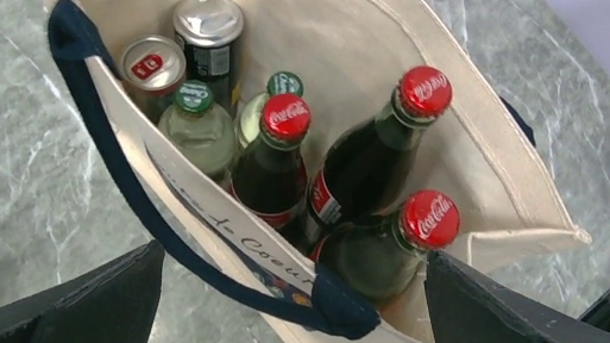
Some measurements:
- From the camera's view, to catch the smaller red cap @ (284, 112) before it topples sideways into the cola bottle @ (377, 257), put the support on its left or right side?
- Right.
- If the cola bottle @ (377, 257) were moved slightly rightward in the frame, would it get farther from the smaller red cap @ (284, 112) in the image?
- Yes.
